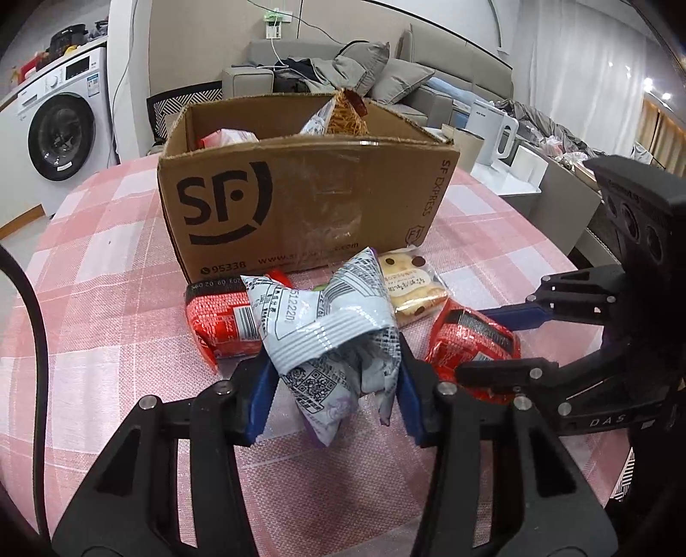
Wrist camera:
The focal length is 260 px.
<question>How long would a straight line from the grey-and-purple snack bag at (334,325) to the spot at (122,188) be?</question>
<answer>Around 46.9 cm</answer>
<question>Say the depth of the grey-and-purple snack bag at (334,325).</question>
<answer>Around 8.8 cm</answer>
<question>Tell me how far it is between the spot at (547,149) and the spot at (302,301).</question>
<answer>Around 149.9 cm</answer>
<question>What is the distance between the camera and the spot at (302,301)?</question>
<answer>Around 9.9 cm</answer>
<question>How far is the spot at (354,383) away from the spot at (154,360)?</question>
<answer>Around 16.3 cm</answer>
